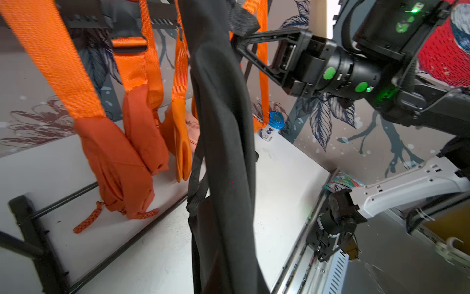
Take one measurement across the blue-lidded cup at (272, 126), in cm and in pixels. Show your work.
True size ≈ 12.9 cm
Edge pixels: (267, 140), (279, 112)
Apparent size = sqrt((279 - 267)^2 + (140 - 112)^2) = 30 px
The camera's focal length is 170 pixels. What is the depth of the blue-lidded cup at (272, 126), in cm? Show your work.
Distance from the camera = focal length * true size / apparent size = 170 * 12.9 / 30 = 73.1 cm
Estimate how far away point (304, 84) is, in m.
0.206
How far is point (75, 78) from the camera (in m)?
0.192
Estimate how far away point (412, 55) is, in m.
0.203
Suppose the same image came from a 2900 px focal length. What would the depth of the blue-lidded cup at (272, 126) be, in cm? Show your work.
Distance from the camera = focal length * true size / apparent size = 2900 * 12.9 / 30 = 1247.0 cm
